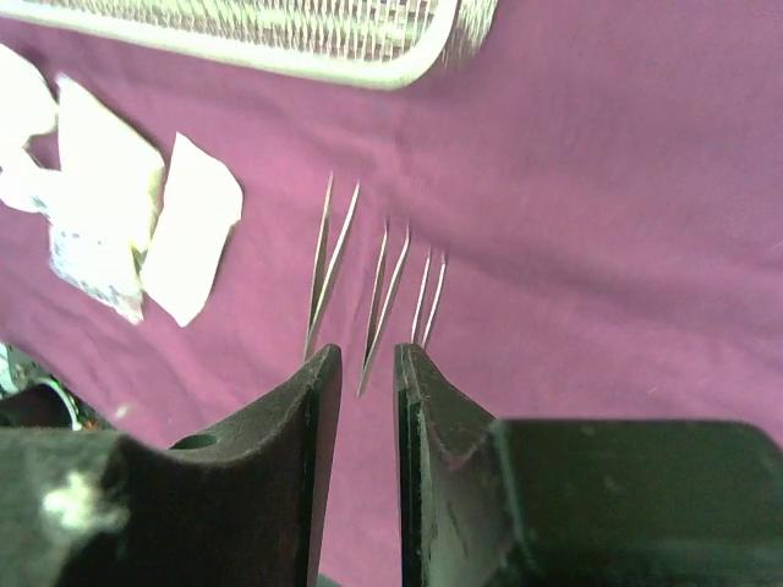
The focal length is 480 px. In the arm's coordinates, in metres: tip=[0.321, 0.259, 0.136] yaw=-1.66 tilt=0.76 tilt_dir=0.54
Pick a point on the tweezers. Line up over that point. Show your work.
Tweezers: at (324, 274)
Going straight down, the gripper lands at: (480, 275)
Error right in the image ≈ -0.093 m
Error up in the image ≈ -0.010 m
Image right, in the arm's axes = (cos(yaw), sin(yaw)) = (cos(-1.66), sin(-1.66)) = (-0.089, -0.996)
Image up, in the arm's axes = (-sin(yaw), cos(yaw)) = (0.996, -0.089)
Move = error right × image right + error up × image up = -0.093 × (-0.089, -0.996) + (-0.010) × (0.996, -0.089) = (-0.002, 0.094) m
Target = tip + move = (0.321, 0.259) + (-0.002, 0.094) = (0.319, 0.353) m
Length of the move = √((-0.002)² + 0.094²) = 0.094 m
Lined up to begin with (within 0.02 m)? 0.094 ≥ 0.02, so no
